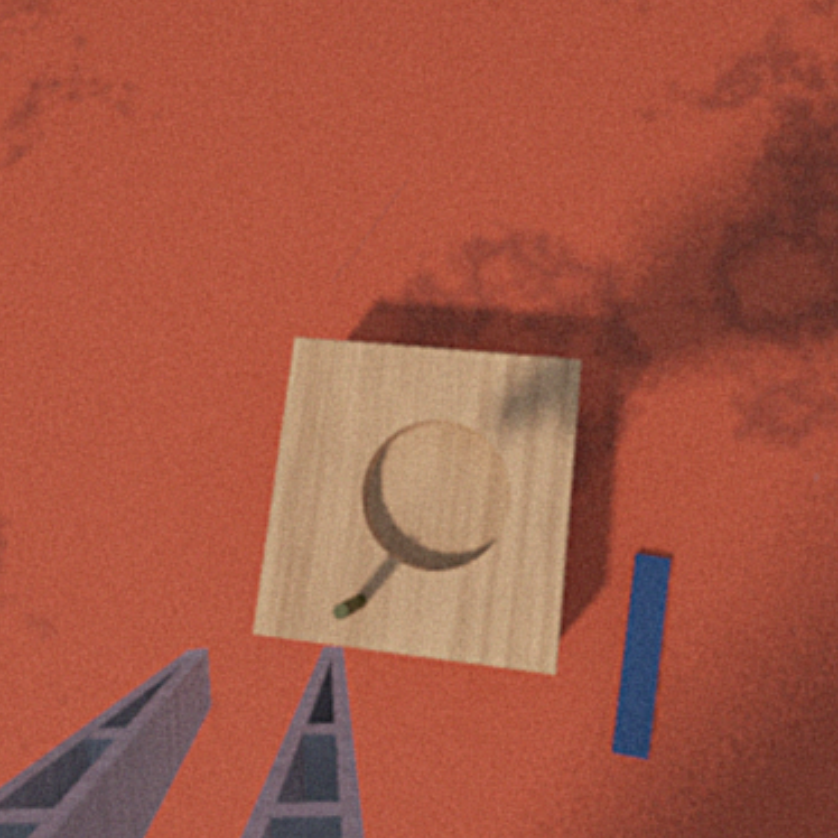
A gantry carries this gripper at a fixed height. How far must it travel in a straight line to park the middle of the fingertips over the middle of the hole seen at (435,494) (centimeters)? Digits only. 3
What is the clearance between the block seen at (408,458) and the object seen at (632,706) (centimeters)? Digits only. 2
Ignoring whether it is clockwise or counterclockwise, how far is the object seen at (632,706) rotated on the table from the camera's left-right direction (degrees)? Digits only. 81
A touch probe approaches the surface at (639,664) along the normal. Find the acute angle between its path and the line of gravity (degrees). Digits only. 0
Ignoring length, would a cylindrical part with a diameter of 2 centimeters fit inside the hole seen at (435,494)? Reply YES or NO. YES
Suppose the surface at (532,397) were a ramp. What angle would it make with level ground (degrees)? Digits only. 0
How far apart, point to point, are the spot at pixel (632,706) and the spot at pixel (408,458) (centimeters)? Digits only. 10
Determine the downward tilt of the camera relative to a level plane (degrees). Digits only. 78
